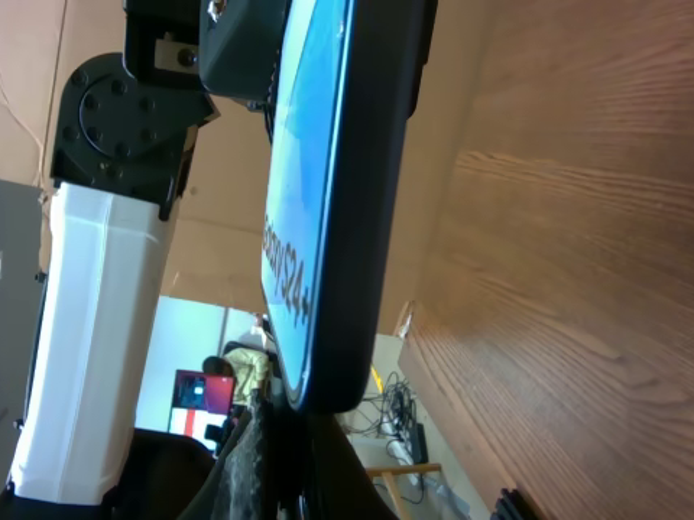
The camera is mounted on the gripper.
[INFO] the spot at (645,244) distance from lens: 45 cm.
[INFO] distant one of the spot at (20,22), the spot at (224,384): The spot at (224,384).
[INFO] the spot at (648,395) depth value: 42 cm.
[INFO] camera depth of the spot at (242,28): 11 cm.
